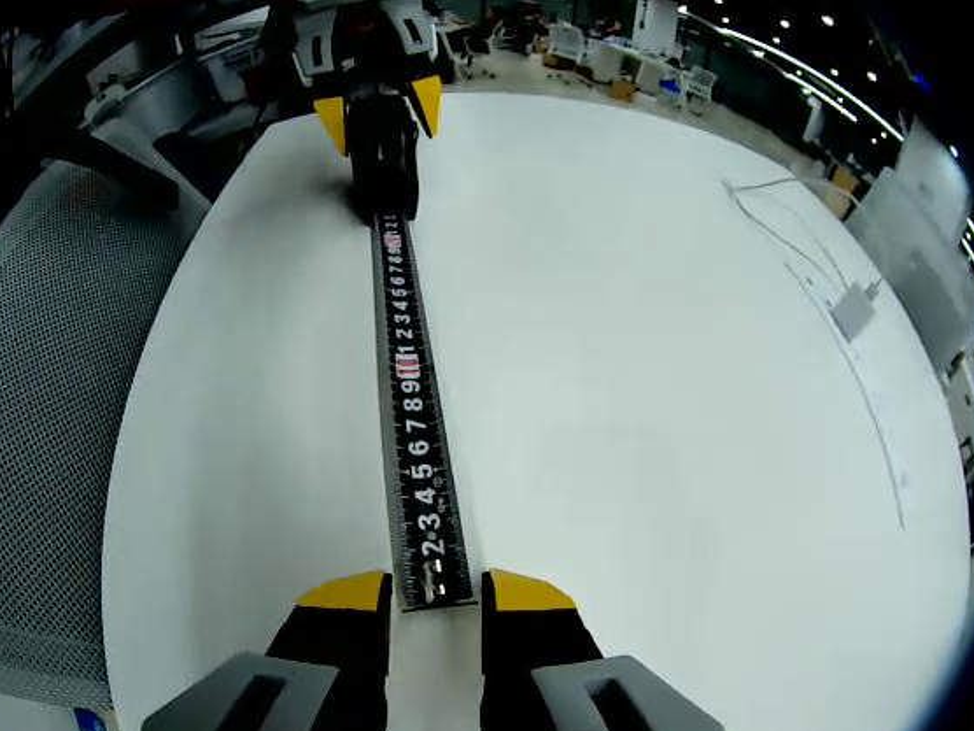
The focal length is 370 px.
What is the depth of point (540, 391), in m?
0.17
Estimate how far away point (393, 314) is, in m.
0.18
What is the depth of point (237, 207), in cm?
27.5
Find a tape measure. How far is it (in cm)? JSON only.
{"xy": [430, 556], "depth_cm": 11.8}
